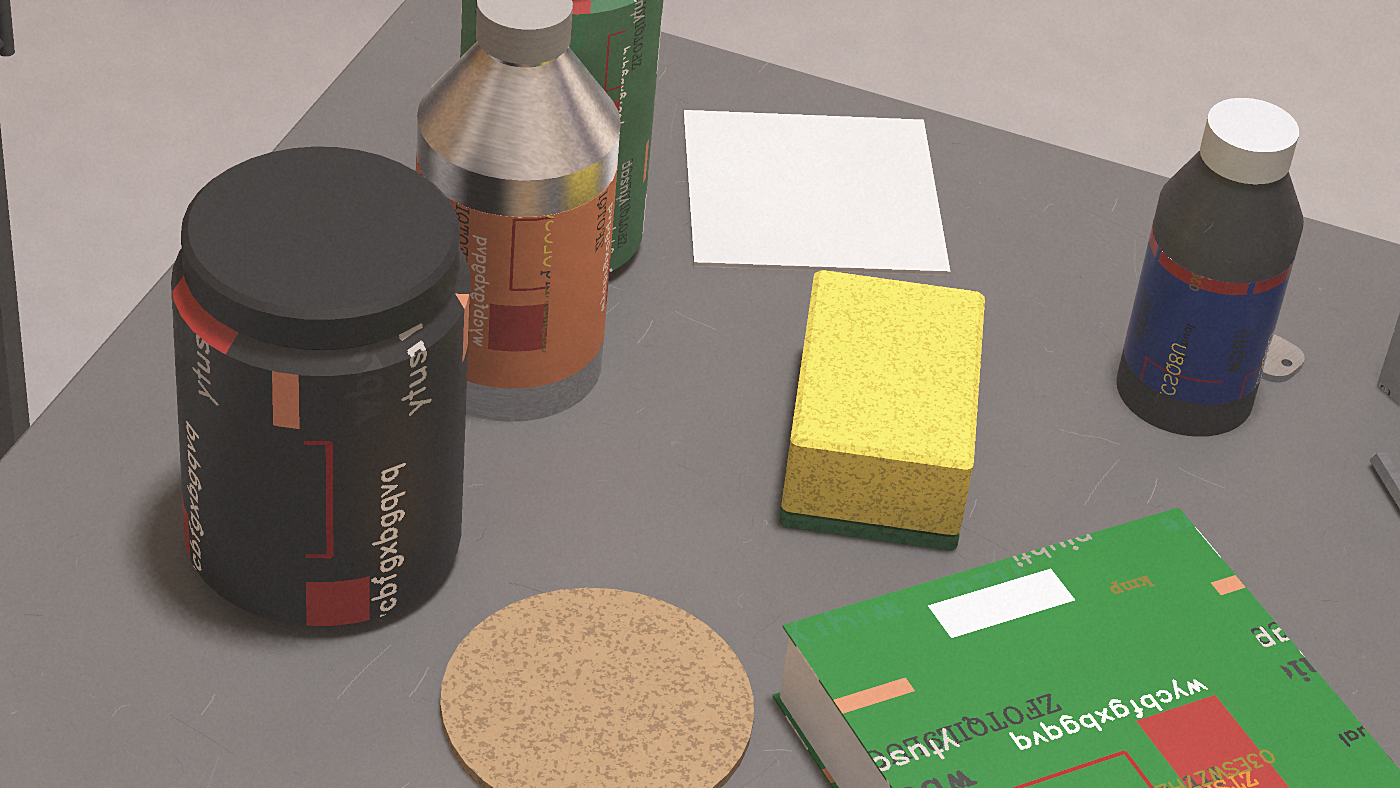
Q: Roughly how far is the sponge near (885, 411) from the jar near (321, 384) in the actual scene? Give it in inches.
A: approximately 8.0 inches
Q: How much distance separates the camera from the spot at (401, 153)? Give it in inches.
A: approximately 42.2 inches
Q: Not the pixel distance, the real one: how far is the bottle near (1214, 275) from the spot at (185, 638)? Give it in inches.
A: approximately 13.9 inches
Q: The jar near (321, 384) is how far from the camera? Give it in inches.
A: approximately 32.0 inches
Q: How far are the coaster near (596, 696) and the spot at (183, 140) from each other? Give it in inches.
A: approximately 67.0 inches
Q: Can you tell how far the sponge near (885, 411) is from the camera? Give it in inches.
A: approximately 36.4 inches
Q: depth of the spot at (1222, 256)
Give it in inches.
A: approximately 36.8 inches
